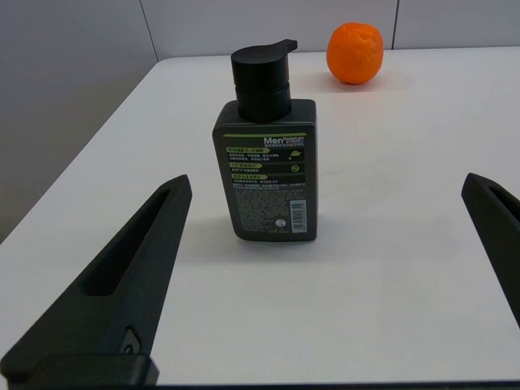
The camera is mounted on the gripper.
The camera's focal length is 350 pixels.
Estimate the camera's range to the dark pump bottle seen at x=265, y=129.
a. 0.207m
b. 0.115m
a.
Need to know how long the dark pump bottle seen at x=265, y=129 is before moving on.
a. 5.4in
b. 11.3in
a.
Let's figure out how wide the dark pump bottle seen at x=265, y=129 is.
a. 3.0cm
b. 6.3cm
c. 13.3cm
b.
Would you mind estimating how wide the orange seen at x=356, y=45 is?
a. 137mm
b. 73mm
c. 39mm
b.
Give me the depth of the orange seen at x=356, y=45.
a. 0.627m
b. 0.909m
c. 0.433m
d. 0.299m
c.
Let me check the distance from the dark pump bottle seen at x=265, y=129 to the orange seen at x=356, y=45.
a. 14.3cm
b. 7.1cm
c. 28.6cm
c.
